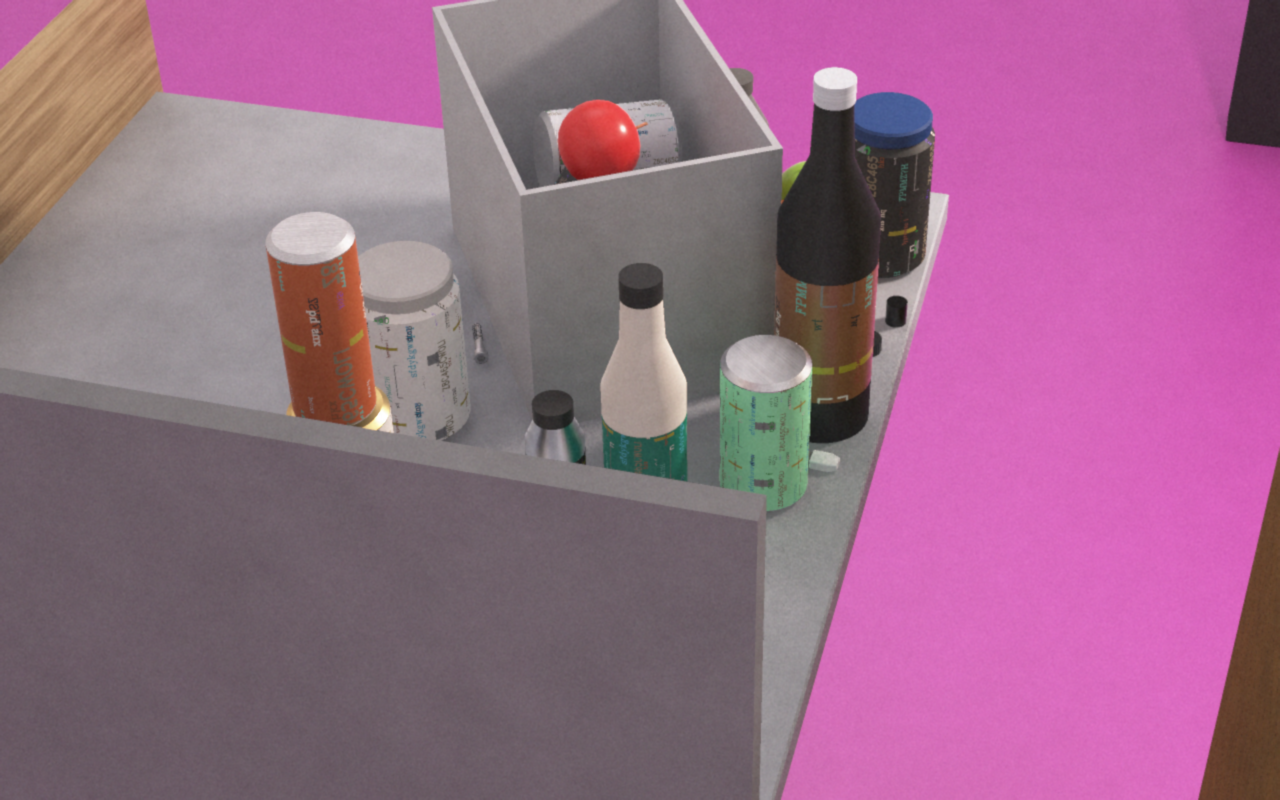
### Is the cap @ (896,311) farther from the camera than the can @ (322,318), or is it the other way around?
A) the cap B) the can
A) the cap

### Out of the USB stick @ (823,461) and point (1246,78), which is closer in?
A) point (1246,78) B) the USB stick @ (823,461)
B) the USB stick @ (823,461)

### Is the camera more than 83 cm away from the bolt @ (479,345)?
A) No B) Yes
B) Yes

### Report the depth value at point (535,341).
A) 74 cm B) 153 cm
B) 153 cm

